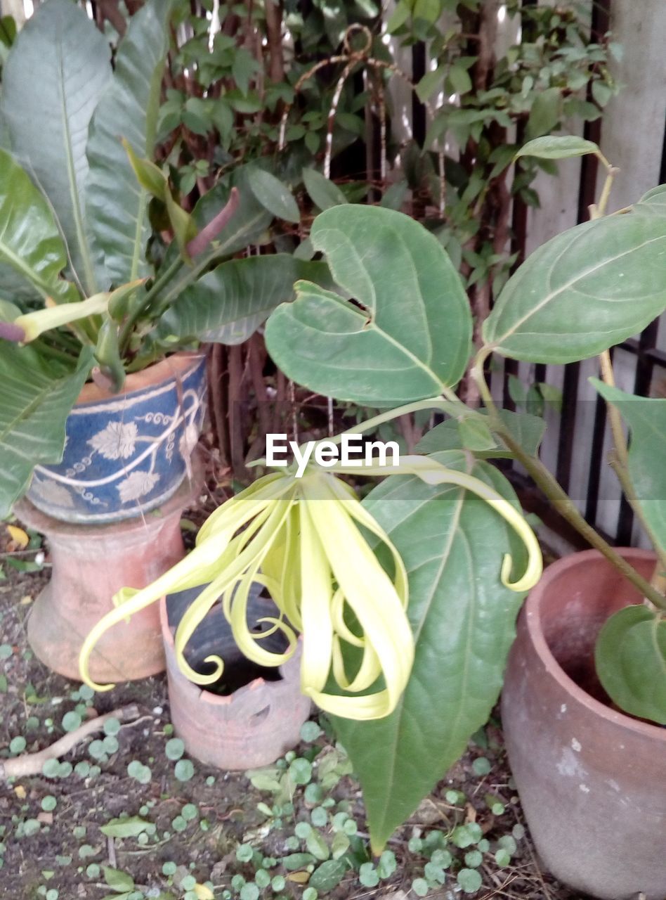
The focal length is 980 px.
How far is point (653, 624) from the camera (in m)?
0.45
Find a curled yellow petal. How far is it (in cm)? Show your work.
Position in the image: (482, 491)
Opposite edges: (334, 466), (541, 560)
Size in pixels = sqrt((541 - 334)^2 + (560 - 466)^2) = 227 px
Physical size: about 8.2 cm
Depth = focal length * physical size / size in pixels = 980 * 8.2 / 227 = 35.4 cm
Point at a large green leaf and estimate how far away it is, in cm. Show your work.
Position in the image: (442, 637)
Opposite edges: (377, 851), (464, 456)
Size in pixels = sqrt((464 - 377)^2 + (851 - 456)^2) = 404 px
Physical size: about 14.7 cm
Depth = focal length * physical size / size in pixels = 980 * 14.7 / 404 = 35.7 cm
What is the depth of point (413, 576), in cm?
35.9
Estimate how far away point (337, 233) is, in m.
0.36
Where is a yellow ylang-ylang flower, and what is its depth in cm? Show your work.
Position in the image: (310, 582)
Opposite edges: (87, 636), (540, 553)
Size in pixels = sqrt((540 - 87)^2 + (636 - 553)^2) = 461 px
Physical size: about 15.8 cm
Depth = focal length * physical size / size in pixels = 980 * 15.8 / 461 = 33.6 cm
